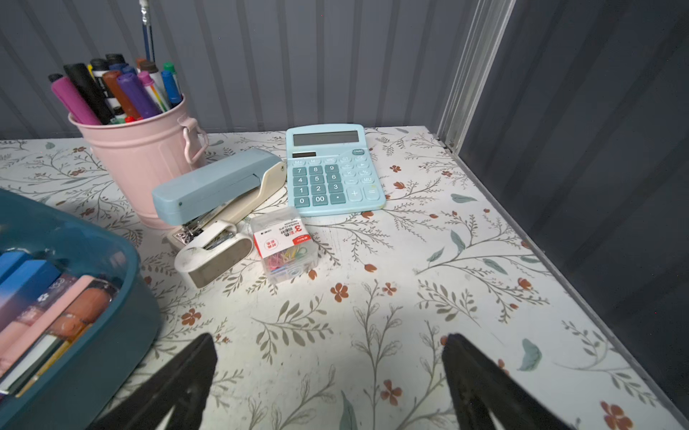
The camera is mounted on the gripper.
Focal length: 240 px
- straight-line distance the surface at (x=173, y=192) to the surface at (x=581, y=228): 42.3 cm.
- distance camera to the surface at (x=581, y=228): 26.7 cm.
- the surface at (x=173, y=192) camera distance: 21.8 cm.
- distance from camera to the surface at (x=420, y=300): 21.6 cm.
